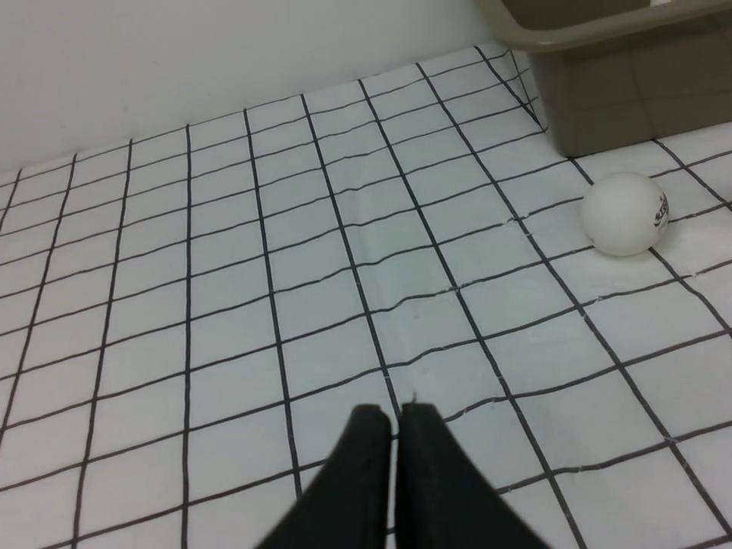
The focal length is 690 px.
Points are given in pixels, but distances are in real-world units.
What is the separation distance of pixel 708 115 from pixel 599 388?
0.209 metres

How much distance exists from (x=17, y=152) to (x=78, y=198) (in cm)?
10.8

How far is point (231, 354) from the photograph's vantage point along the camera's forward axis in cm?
33.5

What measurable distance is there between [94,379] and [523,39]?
274 millimetres

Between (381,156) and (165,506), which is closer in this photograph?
(165,506)

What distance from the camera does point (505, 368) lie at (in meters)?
0.298

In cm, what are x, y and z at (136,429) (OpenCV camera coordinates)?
(-10.4, 7.1, 31.5)

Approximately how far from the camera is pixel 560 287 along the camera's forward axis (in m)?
0.330

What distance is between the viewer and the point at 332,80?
1.833 feet

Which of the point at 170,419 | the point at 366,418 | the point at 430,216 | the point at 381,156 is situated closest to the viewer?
the point at 366,418

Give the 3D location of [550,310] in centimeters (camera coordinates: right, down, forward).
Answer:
(8.6, 1.7, 32.0)

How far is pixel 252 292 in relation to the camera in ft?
1.215

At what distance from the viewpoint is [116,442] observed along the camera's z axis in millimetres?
311

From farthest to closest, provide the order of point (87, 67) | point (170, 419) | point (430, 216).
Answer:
point (87, 67)
point (430, 216)
point (170, 419)

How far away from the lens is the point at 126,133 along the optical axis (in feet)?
1.831

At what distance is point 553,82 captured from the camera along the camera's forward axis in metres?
0.374

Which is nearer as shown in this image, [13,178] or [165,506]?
[165,506]

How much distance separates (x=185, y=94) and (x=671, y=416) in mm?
432

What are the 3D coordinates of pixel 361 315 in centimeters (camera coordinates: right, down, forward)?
(-0.2, 2.0, 34.1)

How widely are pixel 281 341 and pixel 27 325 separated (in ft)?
0.513

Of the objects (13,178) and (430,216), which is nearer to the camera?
(430,216)

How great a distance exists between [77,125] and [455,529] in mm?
550

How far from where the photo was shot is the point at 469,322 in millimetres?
324
